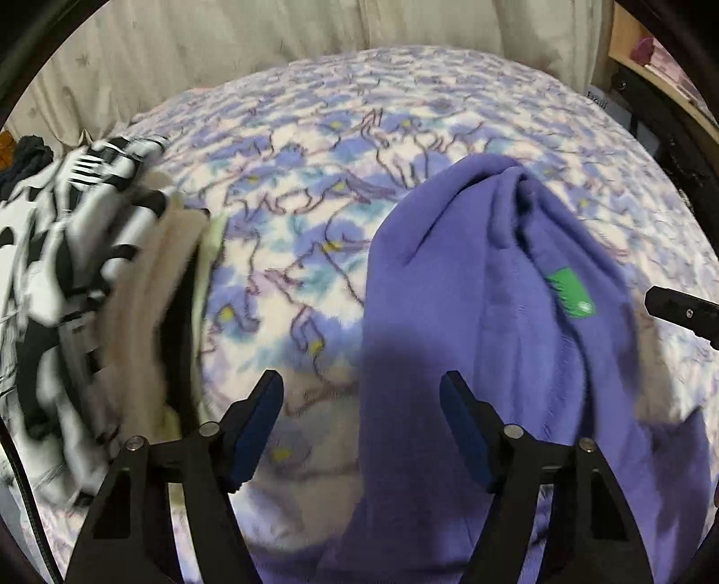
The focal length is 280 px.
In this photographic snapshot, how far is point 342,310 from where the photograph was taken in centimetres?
18.8

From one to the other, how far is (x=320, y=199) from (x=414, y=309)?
0.457 ft

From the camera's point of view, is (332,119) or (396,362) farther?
(332,119)

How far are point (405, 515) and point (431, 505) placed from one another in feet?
0.046

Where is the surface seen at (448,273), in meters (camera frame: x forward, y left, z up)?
(0.167, -0.057, 0.020)

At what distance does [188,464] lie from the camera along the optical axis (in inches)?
2.18

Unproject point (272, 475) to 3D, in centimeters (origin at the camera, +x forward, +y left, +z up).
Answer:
(14.7, 5.4, -10.9)

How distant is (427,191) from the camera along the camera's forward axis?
6.89 inches

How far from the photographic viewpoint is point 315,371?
0.173 meters

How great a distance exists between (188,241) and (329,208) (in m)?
0.125

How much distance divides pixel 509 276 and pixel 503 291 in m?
0.010

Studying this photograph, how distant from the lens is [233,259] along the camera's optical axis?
216 mm

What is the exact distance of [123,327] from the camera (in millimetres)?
116

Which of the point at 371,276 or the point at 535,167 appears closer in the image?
the point at 371,276

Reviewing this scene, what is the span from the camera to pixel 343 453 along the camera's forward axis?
151 mm

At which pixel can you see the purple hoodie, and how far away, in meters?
[470, 314], 0.151 meters

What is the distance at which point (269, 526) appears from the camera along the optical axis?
0.423 feet

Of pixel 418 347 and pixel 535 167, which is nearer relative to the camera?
pixel 418 347
